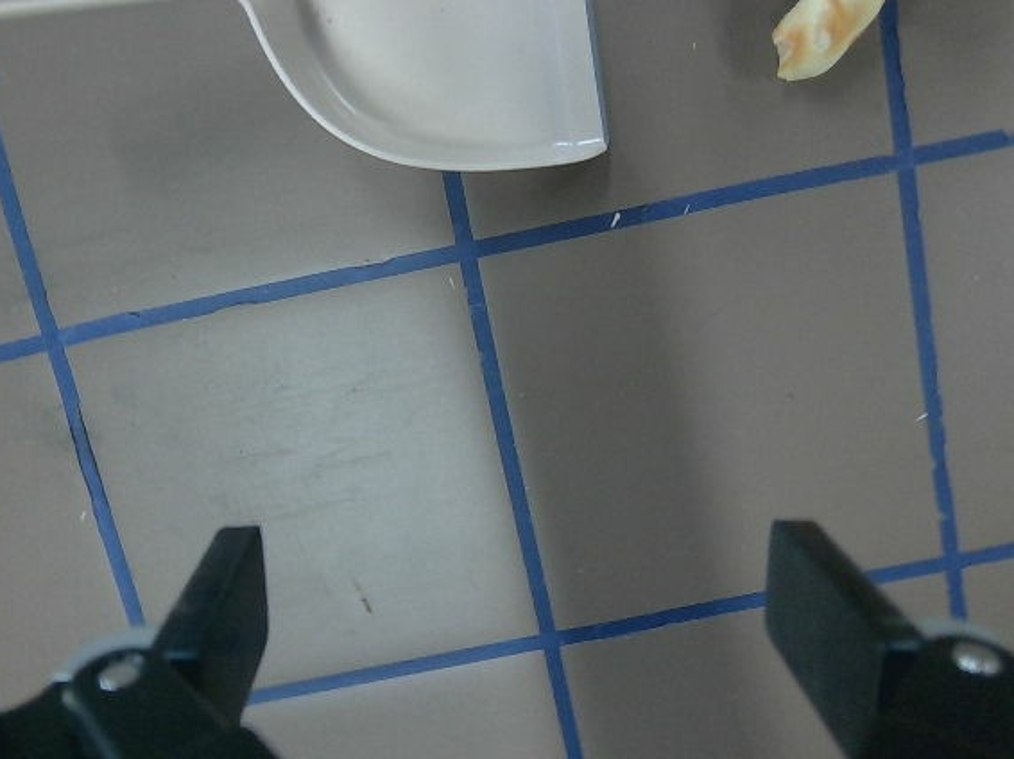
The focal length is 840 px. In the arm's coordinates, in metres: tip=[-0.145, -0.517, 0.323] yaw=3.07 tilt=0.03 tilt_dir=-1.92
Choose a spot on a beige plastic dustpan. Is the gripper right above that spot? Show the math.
Beige plastic dustpan: at (423, 24)
Spot straight below the gripper: (484, 300)
Error right in the image ≈ -0.028 m
Error up in the image ≈ 0.145 m
Image right, in the arm's axes = (cos(yaw), sin(yaw)) = (cos(3.07), sin(3.07)) = (-0.997, 0.072)
Image up, in the arm's axes = (-sin(yaw), cos(yaw)) = (-0.072, -0.997)
Move = error right * image right + error up * image up = -0.028 * (-0.997, 0.072) + 0.145 * (-0.072, -0.997) = (0.017, -0.147) m
Target = tip + move = (-0.145, -0.517) + (0.017, -0.147) = (-0.128, -0.664) m
Distance to move = sqrt(0.017^2 + (-0.147)^2) = 0.148 m
Lined up (within 0.02 m)? 0.148 >= 0.02, so no
